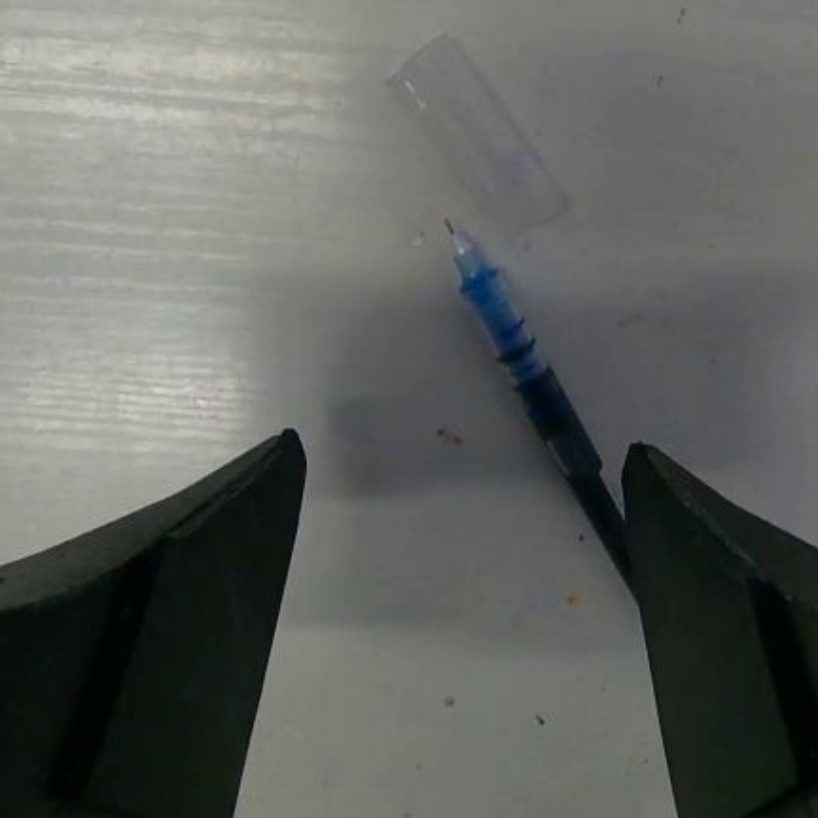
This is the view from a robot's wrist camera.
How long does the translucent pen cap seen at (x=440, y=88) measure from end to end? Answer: Roughly 42 millimetres.
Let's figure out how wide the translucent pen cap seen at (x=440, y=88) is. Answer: Roughly 16 millimetres.
